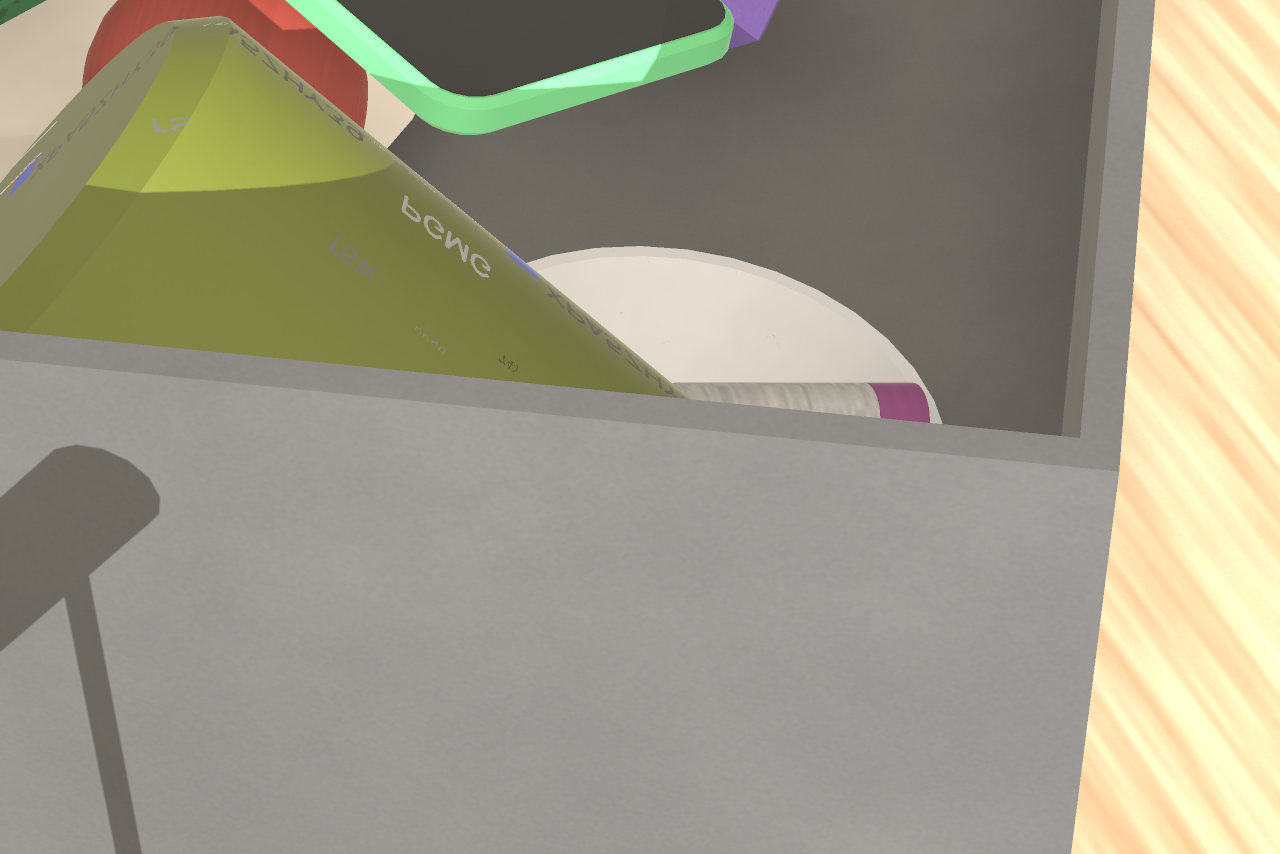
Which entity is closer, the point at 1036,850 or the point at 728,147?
the point at 1036,850

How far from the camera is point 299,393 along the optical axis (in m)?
0.396

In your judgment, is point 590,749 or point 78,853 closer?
point 590,749

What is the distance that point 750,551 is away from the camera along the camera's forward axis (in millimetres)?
403

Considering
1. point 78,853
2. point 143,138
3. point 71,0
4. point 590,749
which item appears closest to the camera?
point 590,749

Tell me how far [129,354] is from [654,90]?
0.379 m

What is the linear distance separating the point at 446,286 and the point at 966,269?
230 millimetres

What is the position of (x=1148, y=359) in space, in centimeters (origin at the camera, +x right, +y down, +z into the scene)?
(10.5, -1.4, 71.0)

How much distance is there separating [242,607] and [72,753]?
42 mm

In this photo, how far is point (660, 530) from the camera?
0.403m

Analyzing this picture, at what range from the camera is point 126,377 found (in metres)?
0.398

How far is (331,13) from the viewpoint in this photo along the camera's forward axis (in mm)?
623

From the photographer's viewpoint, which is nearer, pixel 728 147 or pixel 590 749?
pixel 590 749

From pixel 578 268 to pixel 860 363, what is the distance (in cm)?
5.9

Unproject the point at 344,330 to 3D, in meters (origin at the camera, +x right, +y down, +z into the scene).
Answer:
(-0.044, -0.014, 0.505)

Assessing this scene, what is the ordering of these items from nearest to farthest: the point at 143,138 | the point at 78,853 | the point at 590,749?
1. the point at 590,749
2. the point at 78,853
3. the point at 143,138

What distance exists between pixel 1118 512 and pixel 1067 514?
0.293 m

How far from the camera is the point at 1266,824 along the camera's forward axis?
625 millimetres

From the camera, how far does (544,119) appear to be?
761mm

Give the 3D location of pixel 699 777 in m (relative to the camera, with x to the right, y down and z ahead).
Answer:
(0.008, 0.044, 0.435)

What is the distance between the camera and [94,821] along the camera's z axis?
1.515 ft

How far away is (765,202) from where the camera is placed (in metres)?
0.741

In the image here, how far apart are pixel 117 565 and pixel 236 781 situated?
4.2 centimetres
